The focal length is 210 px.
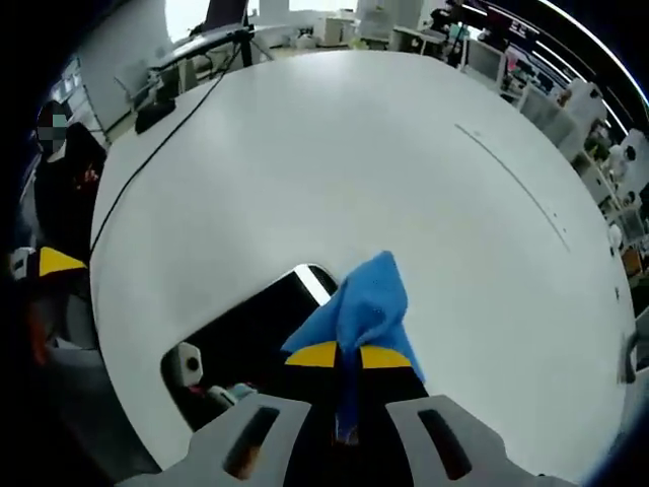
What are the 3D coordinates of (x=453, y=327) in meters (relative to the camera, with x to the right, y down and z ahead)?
(0.091, 0.063, 0.141)

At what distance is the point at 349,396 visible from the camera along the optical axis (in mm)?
92

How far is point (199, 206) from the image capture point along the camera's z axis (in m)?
0.170

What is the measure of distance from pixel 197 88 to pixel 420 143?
487mm

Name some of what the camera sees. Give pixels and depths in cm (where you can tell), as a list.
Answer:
- cable [156,151]
- cloth [360,309]: 10.9 cm

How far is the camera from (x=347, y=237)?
0.549 ft

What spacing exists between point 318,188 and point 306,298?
0.325ft

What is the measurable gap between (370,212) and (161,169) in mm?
261

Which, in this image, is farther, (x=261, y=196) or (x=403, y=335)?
(x=261, y=196)

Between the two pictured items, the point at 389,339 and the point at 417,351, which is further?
the point at 417,351

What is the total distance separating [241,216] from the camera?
0.169 meters

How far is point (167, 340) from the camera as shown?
11.7 centimetres

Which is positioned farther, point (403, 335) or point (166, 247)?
point (166, 247)

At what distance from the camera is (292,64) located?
0.357 metres

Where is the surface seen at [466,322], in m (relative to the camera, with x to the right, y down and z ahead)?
(0.105, 0.061, 0.143)

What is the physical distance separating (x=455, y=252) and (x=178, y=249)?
0.245 metres

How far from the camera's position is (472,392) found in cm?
11.7

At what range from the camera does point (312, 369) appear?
7.7cm
